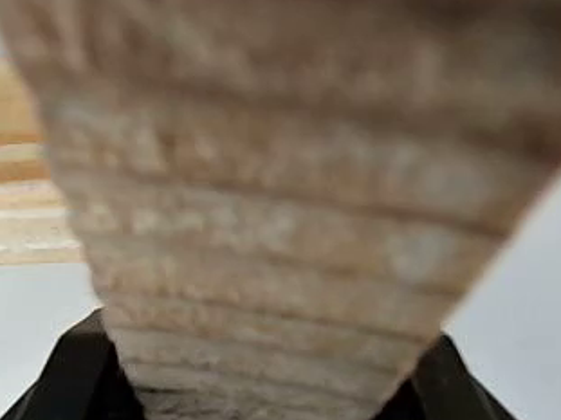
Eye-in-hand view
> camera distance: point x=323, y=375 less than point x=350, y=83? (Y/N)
N
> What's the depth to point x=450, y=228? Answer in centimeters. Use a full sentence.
Point x=450, y=228 appears at a camera distance of 5.0 centimeters.
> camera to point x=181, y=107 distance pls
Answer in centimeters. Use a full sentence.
Seen from the camera, point x=181, y=107 lies at a depth of 4.5 centimeters.
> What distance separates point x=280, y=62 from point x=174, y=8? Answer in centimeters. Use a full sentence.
Point x=280, y=62 and point x=174, y=8 are 0.8 centimeters apart.
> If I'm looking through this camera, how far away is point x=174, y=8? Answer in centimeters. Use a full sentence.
The distance from the camera to point x=174, y=8 is 3.9 centimeters.
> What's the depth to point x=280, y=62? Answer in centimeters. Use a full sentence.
Measured from the camera, point x=280, y=62 is 4.2 centimeters away.
